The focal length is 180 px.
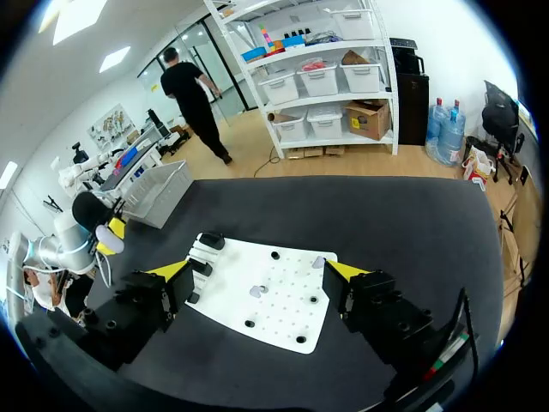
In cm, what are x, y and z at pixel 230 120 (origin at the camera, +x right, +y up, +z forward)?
(-67.5, 160.5, 337.5)

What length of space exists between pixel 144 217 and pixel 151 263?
5.01 inches

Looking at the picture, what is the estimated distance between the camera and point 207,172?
7.342 feet

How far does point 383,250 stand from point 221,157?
2072mm

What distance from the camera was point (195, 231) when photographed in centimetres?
42.3

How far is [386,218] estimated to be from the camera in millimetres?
261

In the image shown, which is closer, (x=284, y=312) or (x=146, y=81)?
(x=284, y=312)

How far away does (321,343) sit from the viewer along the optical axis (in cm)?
17.7

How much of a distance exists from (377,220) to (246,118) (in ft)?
10.635

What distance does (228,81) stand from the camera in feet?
10.020

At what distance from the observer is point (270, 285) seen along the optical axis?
262mm

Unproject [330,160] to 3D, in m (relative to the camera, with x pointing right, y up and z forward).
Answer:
(0.609, 0.358, 1.552)

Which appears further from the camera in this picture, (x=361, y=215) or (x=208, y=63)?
(x=208, y=63)

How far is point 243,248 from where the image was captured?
1.080 ft

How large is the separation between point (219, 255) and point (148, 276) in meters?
0.278

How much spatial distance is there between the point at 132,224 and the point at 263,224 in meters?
0.577

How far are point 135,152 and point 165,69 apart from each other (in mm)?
3021

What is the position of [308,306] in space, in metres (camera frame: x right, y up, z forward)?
(0.063, -0.150, 0.218)

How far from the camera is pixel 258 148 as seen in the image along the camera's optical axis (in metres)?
2.152

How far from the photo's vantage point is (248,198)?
0.428 m

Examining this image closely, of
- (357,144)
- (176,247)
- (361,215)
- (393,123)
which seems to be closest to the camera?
(361,215)

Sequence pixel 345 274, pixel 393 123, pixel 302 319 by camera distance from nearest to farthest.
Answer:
pixel 345 274 < pixel 302 319 < pixel 393 123

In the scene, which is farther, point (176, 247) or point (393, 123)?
point (393, 123)
